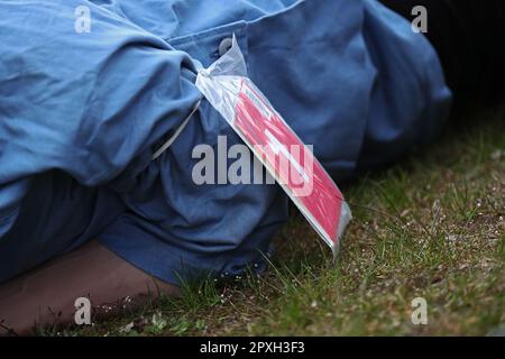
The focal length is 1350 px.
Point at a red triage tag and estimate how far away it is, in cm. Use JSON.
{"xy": [275, 144], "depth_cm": 126.7}
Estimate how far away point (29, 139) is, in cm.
118.3
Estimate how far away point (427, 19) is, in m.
1.62
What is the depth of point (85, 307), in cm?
127.0
